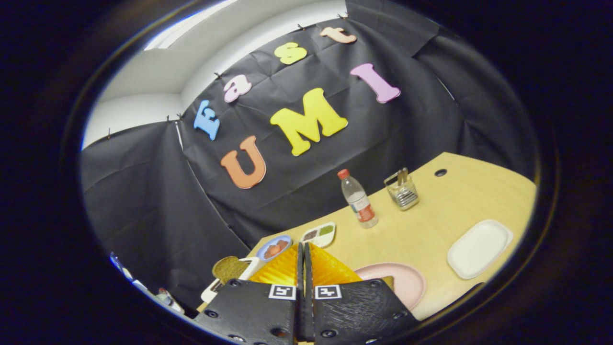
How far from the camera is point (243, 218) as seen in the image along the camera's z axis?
0.937 m

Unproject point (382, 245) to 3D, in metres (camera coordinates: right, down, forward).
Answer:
(0.195, 0.221, 0.344)

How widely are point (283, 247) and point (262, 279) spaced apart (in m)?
0.583

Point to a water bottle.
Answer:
[358,199]

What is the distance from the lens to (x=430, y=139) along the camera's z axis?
0.643 metres

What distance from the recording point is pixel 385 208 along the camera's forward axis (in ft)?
1.680

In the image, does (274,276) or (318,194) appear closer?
(274,276)

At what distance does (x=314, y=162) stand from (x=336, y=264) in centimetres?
72.8

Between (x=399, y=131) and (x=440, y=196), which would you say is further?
(x=399, y=131)

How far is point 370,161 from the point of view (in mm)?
752

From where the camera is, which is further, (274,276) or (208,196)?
(208,196)

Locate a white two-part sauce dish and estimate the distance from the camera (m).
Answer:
(318, 234), 0.578 m

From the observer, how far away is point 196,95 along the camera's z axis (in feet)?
2.944

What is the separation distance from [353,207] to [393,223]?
0.144 metres

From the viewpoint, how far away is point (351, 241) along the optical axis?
0.444 meters

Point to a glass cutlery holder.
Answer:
(402, 191)

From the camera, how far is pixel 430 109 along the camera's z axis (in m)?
0.588

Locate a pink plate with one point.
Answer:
(407, 285)

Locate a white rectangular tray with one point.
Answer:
(479, 248)

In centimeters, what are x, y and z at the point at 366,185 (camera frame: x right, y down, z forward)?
(29.3, 6.6, 78.4)

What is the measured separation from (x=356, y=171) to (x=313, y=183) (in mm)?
239

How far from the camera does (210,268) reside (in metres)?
0.610

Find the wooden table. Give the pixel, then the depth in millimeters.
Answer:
[430, 215], 317 millimeters
